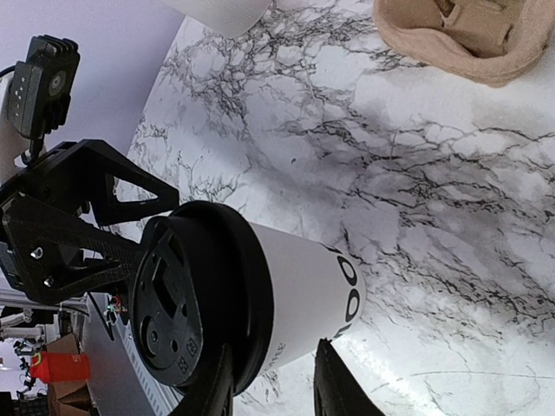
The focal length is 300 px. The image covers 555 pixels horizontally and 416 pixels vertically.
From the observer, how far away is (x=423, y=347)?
14.4cm

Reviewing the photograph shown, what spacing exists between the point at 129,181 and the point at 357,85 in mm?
179

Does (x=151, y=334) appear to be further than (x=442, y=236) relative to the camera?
No

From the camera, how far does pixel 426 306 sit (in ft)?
0.488

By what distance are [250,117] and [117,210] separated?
157mm

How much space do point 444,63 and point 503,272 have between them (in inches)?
4.31

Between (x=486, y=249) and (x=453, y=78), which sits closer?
(x=486, y=249)

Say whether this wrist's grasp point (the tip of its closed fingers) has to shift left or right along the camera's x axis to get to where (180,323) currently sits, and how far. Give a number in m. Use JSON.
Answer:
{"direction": "left", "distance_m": 0.035}

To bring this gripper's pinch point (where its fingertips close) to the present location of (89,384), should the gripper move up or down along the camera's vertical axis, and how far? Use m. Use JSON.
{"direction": "down", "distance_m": 0.456}

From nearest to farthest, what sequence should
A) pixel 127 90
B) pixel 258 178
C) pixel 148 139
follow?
1. pixel 258 178
2. pixel 148 139
3. pixel 127 90

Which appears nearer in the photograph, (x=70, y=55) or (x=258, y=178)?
(x=70, y=55)

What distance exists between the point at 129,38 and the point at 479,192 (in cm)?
64.8

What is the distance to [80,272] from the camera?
0.144m

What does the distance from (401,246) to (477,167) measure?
65mm

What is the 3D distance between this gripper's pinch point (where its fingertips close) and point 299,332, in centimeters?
2.2

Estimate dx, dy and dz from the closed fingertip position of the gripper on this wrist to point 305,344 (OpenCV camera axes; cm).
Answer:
(1.4, 0.8, 2.6)

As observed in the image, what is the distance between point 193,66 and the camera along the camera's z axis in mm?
420

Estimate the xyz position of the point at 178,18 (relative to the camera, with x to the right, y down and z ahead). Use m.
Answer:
(-0.203, -0.409, 0.548)

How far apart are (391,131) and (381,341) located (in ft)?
0.443

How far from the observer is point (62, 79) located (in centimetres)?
12.5

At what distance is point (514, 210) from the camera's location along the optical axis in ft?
0.401

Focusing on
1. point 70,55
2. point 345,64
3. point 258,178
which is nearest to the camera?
point 70,55

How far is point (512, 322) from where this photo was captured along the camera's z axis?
112 millimetres

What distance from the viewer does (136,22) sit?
503 mm

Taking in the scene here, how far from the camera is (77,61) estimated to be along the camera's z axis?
13.1 cm

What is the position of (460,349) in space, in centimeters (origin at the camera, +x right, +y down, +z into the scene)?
(10.4, 7.9, 12.8)

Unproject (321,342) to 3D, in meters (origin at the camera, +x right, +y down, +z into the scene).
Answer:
(0.017, 0.045, 0.090)
